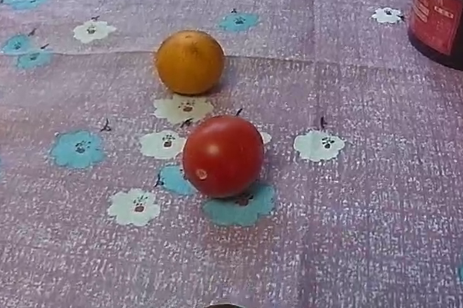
is the red tomato thinner than 0.01 m across
Answer yes or no. Answer: No.
I want to know how far the purple flowered cloth is from the camera. Answer: 0.276 m.
